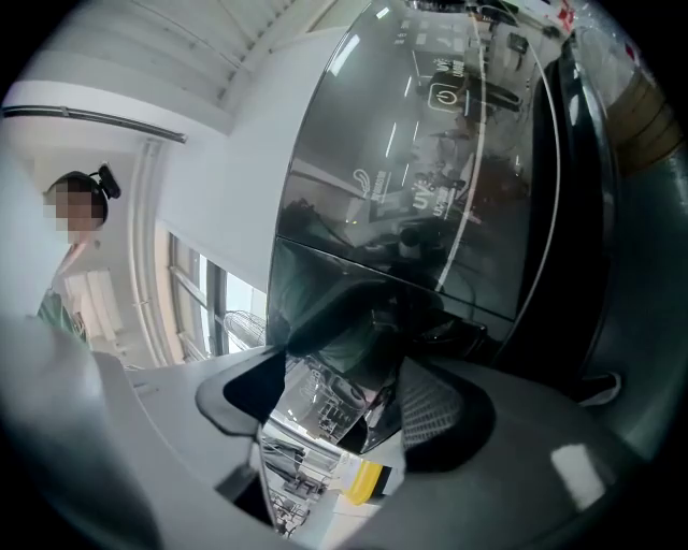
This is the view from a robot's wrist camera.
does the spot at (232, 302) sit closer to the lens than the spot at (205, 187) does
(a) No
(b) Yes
(a)
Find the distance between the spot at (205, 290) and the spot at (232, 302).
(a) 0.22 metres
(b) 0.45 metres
(b)
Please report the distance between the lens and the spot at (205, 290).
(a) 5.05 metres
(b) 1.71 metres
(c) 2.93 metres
(b)
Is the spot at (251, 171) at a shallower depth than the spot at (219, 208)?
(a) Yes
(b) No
(a)
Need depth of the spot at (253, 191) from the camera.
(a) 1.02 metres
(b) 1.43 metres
(a)
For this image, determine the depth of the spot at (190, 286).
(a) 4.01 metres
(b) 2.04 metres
(b)
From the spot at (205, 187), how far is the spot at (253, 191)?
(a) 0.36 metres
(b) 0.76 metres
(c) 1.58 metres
(b)
